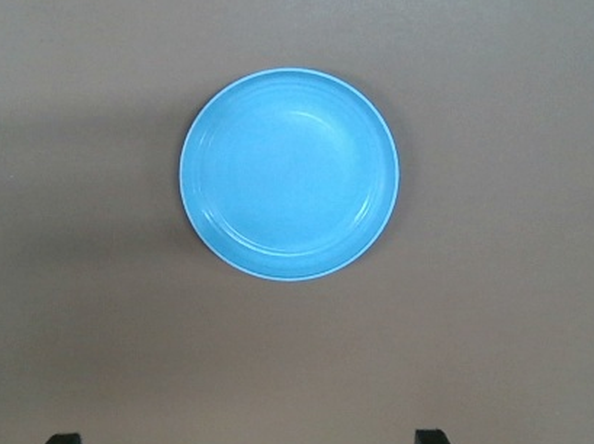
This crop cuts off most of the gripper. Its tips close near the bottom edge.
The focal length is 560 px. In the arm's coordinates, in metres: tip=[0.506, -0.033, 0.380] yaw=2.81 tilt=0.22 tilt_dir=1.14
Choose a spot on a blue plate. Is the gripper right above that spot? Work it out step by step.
Blue plate: pixel (289, 155)
Going straight down, the gripper lands at: (280, 165)
Offset right in the picture ≈ 0.009 m
Offset up in the picture ≈ 0.008 m
Picture right, in the arm's axes = (cos(yaw), sin(yaw)) = (cos(2.81), sin(2.81)) = (-0.946, 0.326)
Picture up, in the arm's axes = (-sin(yaw), cos(yaw)) = (-0.326, -0.946)
Move = offset right · picture right + offset up · picture up = 0.009 · (-0.946, 0.326) + 0.008 · (-0.326, -0.946) = (-0.011, -0.005) m
New position = tip + move = (0.506, -0.033) + (-0.011, -0.005) = (0.495, -0.038) m
Length of the move = √((-0.011)² + (-0.005)²) = 0.012 m
Lined up (within 0.02 m)? 0.012 < 0.02, so yes
